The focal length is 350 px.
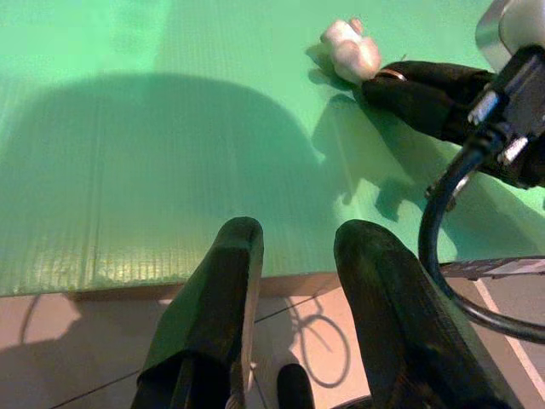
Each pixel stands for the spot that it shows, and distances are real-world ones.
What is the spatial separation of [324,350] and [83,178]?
0.68 metres

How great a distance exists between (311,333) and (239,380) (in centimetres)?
71.5

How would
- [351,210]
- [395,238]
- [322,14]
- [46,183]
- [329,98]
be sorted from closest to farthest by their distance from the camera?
[395,238]
[46,183]
[351,210]
[329,98]
[322,14]

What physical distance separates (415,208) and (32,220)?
0.18 meters

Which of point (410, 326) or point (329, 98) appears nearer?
point (410, 326)

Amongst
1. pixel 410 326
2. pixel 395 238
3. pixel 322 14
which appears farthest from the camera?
pixel 322 14

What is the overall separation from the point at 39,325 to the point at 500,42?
0.75 metres

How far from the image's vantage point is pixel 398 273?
7.0 centimetres

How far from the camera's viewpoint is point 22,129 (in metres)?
0.14

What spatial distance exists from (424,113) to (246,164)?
0.10 meters

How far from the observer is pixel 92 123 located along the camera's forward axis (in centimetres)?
15.7

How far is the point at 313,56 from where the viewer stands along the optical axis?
225 millimetres

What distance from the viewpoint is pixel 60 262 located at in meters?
0.13

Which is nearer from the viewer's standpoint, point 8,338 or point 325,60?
point 325,60

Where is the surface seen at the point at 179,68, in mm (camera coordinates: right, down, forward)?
(-52, -73, 187)

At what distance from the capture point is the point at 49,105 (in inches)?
6.07

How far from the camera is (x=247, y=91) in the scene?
195 mm

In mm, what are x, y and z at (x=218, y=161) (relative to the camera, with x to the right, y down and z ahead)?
(-28, -21, 169)

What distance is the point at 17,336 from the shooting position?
597 mm

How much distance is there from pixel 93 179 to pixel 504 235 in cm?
22.7

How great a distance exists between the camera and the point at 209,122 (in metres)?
0.18

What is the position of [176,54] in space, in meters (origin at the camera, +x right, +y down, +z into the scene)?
(-0.055, -0.082, 0.190)

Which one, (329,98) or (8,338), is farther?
(8,338)
